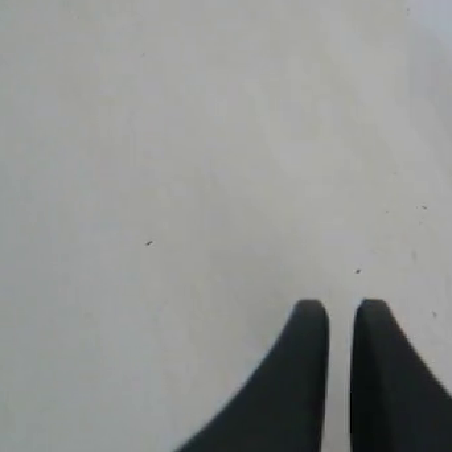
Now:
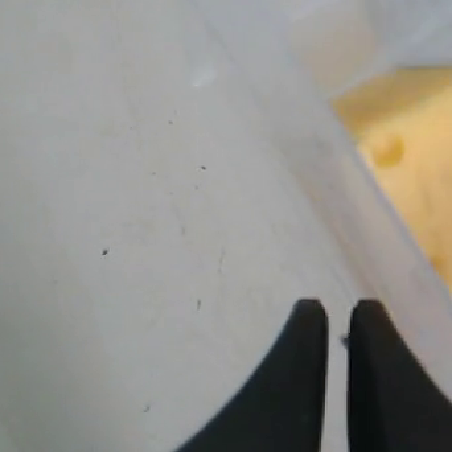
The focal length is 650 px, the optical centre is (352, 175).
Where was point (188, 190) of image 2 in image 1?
[415, 224]
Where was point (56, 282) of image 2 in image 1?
[325, 293]
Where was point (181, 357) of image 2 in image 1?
[425, 357]
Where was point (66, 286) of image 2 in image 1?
[333, 296]
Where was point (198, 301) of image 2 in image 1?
[434, 312]
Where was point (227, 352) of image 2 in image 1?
out of view
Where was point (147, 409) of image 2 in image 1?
hidden
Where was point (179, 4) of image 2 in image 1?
[393, 86]
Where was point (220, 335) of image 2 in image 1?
out of view
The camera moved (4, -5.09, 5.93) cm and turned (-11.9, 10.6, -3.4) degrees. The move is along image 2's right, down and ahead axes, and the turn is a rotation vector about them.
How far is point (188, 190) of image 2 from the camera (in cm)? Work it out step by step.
In image 1: (415, 224)
Lens distortion: small
Without the rotation = (415, 224) rotated by (11.9, -10.6, 3.4) degrees = (295, 88)
Disparity in x = 295 − 188 = 107 px
Pixels from centre = 295 − 352 = -57 px
Depth = (focal length × move right − pixels from centre × move ahead) ÷ disparity = (650 × 4 − (-57) × 5.93) ÷ 107 = (2600 − (-338.01)) ÷ 107 = 2938.01 ÷ 107 = 27.5 cm
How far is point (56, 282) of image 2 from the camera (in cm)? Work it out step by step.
In image 1: (325, 293)
Lens distortion: small
Without the rotation = (325, 293) rotated by (11.9, -10.6, 3.4) degrees = (200, 152)
Disparity in x = 200 − 56 = 144 px
Pixels from centre = 200 − 352 = -152 px
Depth = (focal length × move right − pixels from centre × move ahead) ÷ disparity = (650 × 4 − (-152) × 5.93) ÷ 144 = (2600 − (-901.36)) ÷ 144 = 3501.36 ÷ 144 = 24.3 cm
